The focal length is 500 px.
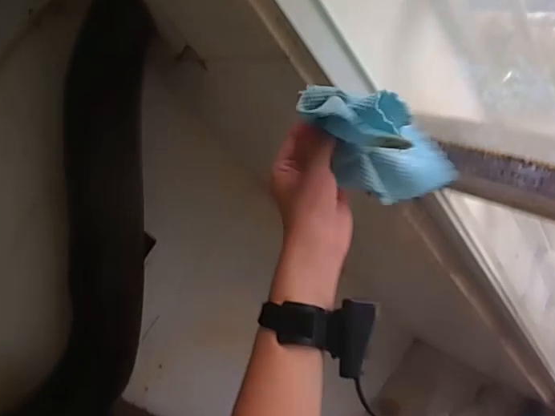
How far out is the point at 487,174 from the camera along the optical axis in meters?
0.50

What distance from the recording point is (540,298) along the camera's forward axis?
3.314 feet

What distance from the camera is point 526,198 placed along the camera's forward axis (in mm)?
460

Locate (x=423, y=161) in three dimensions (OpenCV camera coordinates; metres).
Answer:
(0.153, -0.050, 0.504)

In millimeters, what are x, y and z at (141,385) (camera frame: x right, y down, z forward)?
(-397, 458, 1251)

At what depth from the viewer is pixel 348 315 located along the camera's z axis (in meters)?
0.41

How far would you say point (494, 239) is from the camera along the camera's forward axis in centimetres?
85.2

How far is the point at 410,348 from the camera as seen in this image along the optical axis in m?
1.77

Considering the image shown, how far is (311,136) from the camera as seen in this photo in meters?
0.47

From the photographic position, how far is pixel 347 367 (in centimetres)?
41.0

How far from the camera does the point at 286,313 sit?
41.5cm

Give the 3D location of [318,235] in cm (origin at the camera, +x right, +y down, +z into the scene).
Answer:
(3.6, 2.4, 43.4)
